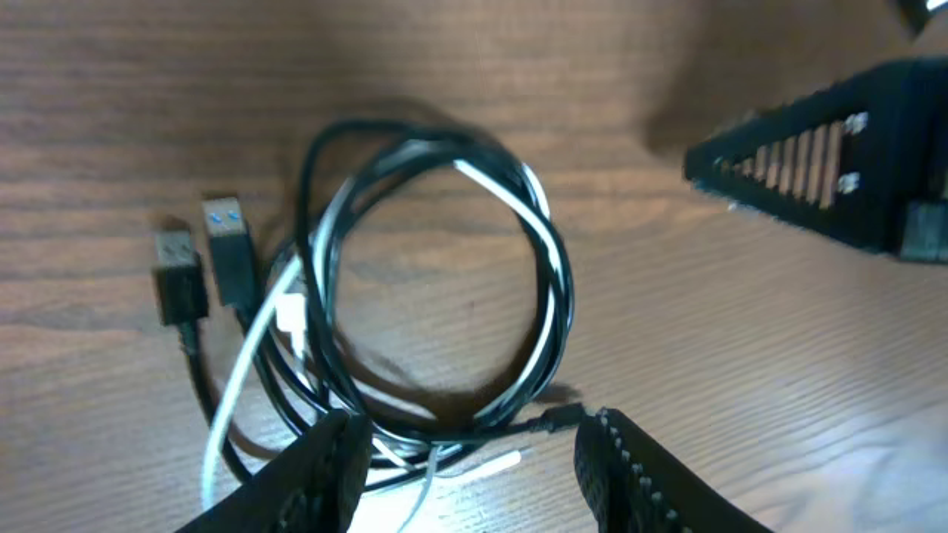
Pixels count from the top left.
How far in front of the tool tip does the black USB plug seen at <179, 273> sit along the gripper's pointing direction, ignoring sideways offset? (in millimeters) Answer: 87 mm or so.
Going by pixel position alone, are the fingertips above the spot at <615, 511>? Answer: Yes.
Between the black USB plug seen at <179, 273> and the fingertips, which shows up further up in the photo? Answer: The black USB plug seen at <179, 273> is further up in the photo.
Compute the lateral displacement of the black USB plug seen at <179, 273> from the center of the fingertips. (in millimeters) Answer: Looks like 110 mm to the left.
